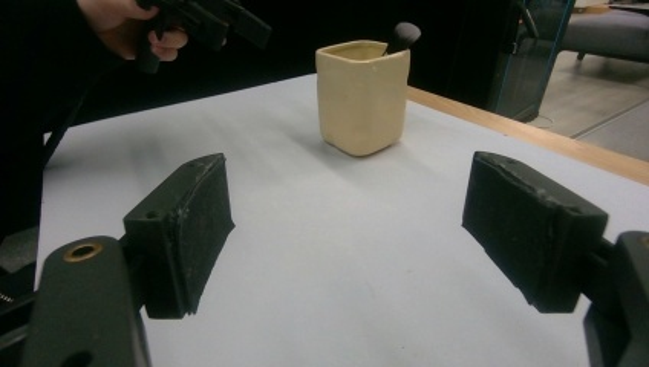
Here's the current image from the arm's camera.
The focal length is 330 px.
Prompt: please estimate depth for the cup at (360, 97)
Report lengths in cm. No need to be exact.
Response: 34 cm

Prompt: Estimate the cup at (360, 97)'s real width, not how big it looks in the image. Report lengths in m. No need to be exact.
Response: 0.10 m

